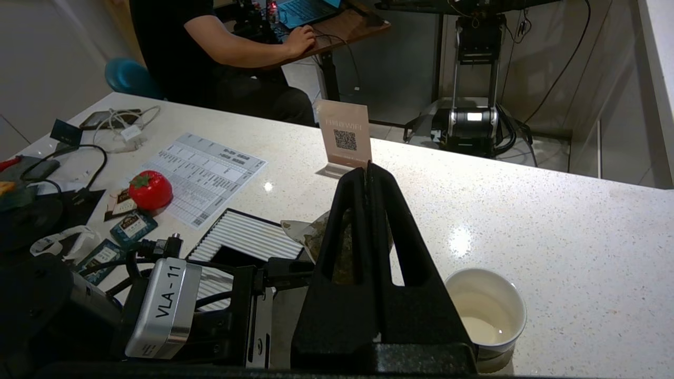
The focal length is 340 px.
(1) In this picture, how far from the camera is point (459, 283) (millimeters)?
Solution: 410 mm
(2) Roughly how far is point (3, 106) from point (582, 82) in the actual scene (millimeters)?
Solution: 2877 mm
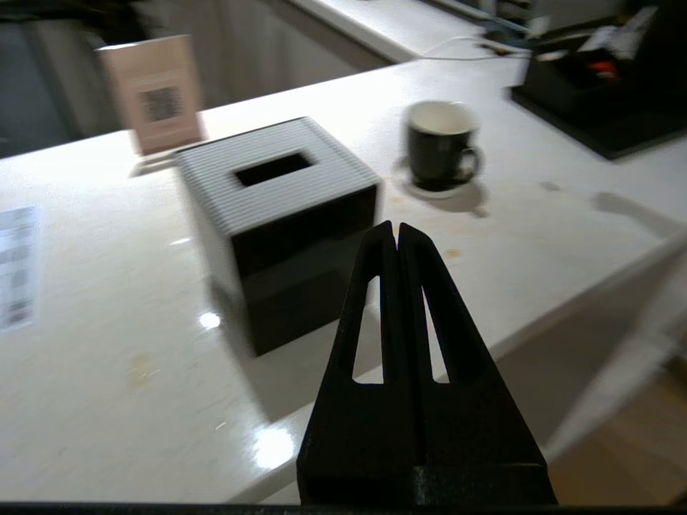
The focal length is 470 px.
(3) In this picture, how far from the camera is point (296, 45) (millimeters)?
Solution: 1512 mm
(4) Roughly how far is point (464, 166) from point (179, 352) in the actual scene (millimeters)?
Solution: 416 mm
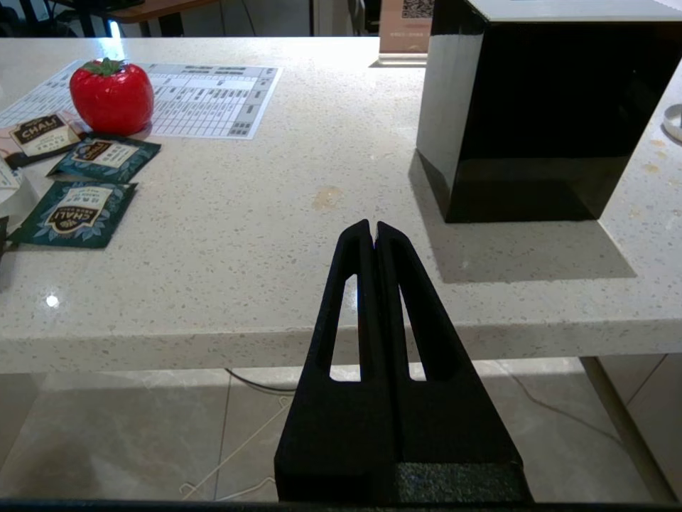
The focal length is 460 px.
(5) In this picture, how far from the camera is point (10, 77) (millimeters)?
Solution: 618 mm
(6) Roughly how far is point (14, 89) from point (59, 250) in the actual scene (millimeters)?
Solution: 374 mm
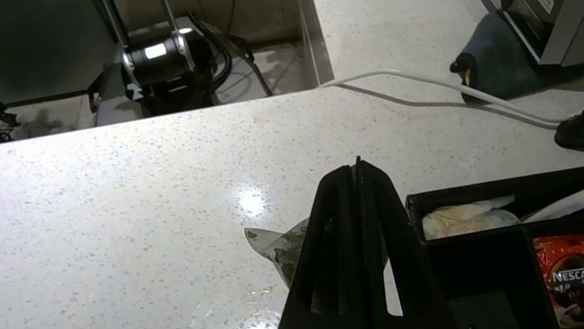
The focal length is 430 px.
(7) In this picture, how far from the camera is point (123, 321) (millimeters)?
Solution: 392 mm
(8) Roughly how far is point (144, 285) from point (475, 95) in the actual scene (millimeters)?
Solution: 403 mm
